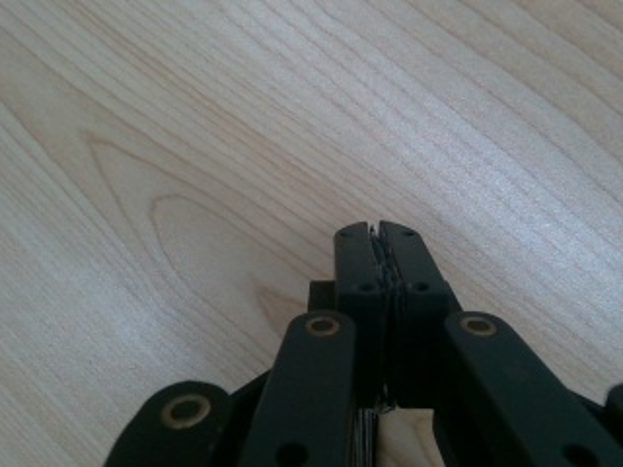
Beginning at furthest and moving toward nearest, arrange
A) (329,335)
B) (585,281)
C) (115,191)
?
(115,191), (585,281), (329,335)

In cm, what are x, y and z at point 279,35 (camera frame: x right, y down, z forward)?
(-0.9, -5.9, 12.6)

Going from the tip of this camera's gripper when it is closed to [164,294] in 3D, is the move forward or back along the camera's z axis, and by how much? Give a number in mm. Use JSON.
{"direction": "forward", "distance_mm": 18}

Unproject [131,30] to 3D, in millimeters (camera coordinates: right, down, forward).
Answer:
(-56, -63, 134)

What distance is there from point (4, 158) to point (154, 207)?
5.4cm

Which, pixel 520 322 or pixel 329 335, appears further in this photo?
pixel 520 322

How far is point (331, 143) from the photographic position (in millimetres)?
122

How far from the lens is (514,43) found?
11.5 centimetres

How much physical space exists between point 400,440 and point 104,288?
9.6 cm

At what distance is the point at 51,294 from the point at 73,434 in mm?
43

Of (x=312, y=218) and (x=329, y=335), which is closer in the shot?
(x=329, y=335)

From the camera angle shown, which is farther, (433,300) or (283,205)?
(283,205)

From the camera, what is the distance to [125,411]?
0.428 feet

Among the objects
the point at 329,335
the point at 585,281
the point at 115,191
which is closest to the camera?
the point at 329,335

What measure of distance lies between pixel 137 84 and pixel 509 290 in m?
0.13

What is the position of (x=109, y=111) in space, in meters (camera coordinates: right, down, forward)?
(-0.062, -0.038, 0.135)

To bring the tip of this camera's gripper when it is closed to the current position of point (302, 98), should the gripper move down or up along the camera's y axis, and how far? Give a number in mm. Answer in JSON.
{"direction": "up", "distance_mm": 46}

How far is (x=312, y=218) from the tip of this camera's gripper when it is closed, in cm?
2.2

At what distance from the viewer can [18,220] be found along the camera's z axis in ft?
0.46

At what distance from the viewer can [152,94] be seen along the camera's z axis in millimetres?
132

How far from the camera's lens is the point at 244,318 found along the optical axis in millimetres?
125

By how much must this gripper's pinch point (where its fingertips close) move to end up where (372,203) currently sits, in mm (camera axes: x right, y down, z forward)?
(2, -15, 8)

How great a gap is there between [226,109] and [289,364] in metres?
0.09

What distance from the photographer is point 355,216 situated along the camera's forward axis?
4.74 inches

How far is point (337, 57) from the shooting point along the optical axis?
12.3cm

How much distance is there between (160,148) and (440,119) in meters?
0.08

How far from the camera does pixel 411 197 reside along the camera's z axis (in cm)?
11.8
